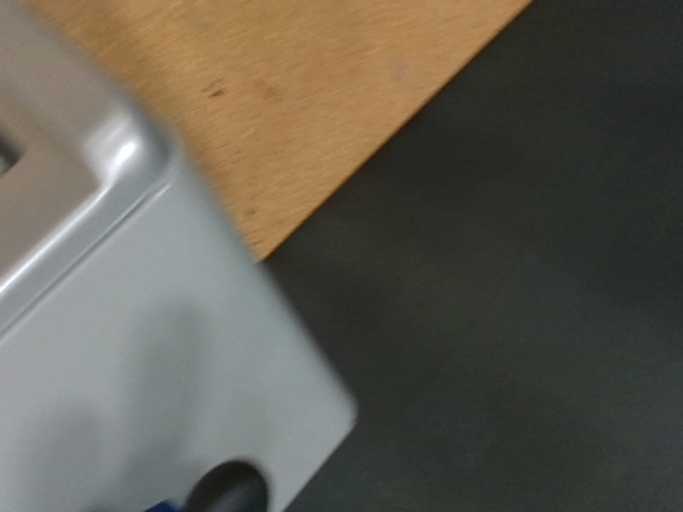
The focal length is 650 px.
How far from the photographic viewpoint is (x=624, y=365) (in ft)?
1.471

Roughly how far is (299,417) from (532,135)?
399 millimetres

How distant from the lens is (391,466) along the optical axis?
17.78 inches

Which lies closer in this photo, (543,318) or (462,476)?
(462,476)

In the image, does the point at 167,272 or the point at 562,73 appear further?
the point at 562,73

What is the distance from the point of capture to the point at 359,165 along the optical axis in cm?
60.8

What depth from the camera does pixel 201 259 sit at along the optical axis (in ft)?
0.614

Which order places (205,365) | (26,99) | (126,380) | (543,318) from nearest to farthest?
(26,99) < (126,380) < (205,365) < (543,318)

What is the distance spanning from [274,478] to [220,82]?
0.290 metres

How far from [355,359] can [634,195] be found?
255mm

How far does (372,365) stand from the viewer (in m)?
0.500

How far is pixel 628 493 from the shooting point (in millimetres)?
404

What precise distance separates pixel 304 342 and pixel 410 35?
398 mm

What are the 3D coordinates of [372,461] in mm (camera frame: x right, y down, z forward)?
(15, 146, 457)

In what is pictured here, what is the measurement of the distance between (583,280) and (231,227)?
363 millimetres

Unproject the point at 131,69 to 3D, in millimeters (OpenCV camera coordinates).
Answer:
(-137, -115, 410)

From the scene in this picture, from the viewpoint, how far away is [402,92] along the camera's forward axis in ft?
1.959

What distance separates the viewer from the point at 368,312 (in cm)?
52.7

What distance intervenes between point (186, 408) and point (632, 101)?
501 millimetres

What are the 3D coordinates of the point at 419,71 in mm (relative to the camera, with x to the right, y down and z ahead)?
(62, -167, 601)

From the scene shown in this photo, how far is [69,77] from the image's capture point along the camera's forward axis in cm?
16.3

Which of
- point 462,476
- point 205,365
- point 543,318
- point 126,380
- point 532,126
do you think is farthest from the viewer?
point 532,126

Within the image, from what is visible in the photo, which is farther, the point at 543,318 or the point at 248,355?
the point at 543,318
